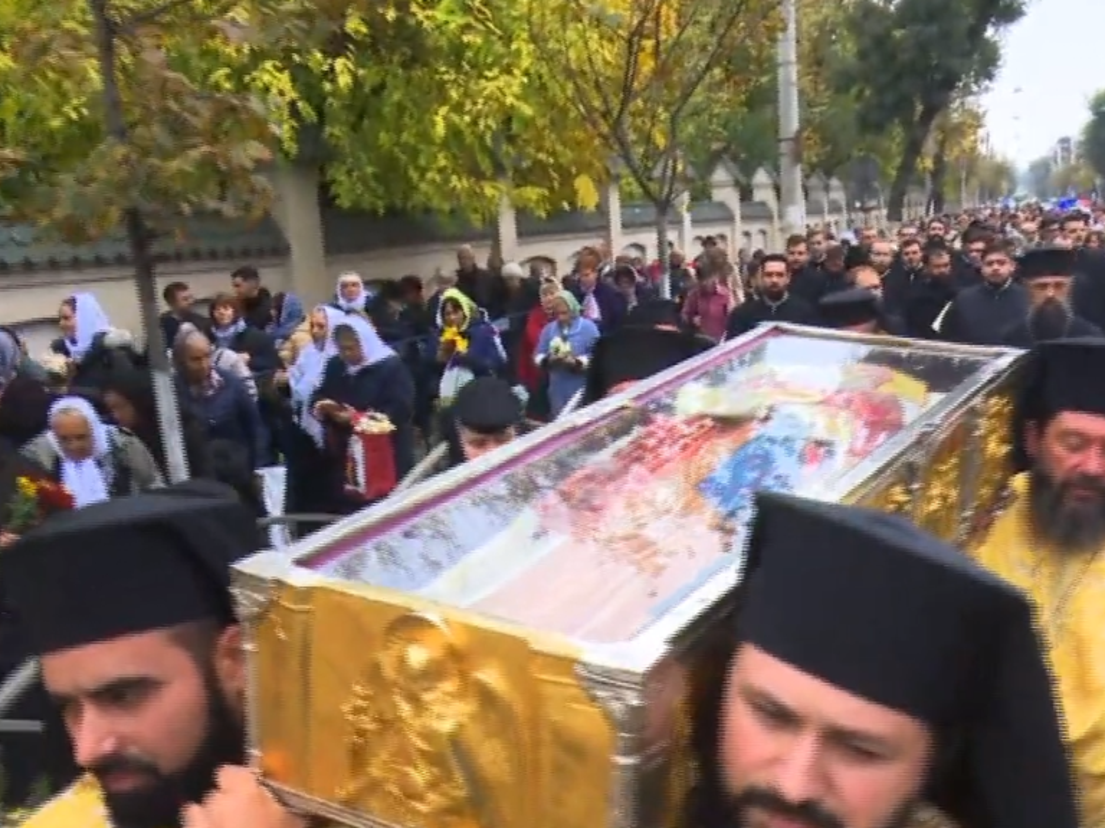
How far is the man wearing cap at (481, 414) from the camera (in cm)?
483.6
